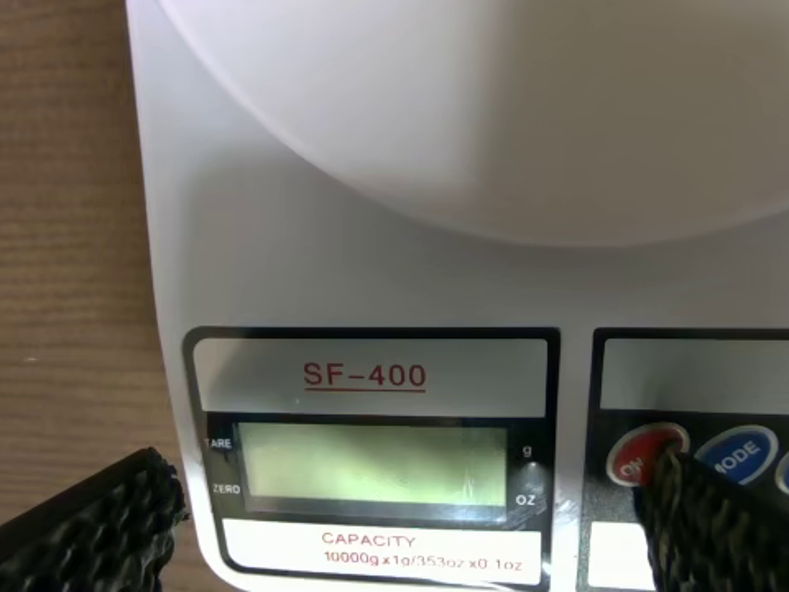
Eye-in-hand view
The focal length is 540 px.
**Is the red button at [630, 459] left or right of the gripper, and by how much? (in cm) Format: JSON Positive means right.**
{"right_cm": 3.9}

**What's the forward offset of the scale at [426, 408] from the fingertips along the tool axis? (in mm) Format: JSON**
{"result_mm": 7}

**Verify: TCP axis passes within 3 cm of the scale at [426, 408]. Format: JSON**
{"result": true}

